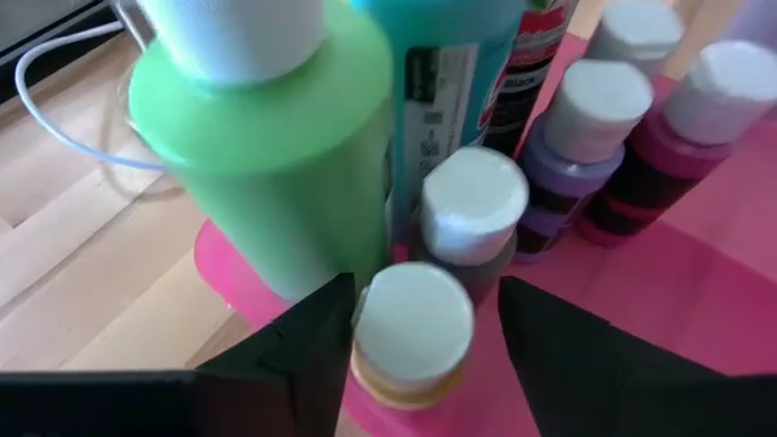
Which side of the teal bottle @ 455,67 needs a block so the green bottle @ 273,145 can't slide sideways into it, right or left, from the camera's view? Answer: left
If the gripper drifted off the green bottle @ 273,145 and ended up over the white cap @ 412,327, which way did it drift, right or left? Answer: right
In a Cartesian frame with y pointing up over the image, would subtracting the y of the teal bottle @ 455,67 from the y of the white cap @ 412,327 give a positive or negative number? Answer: negative
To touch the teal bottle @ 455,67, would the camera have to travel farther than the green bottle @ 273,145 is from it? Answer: yes
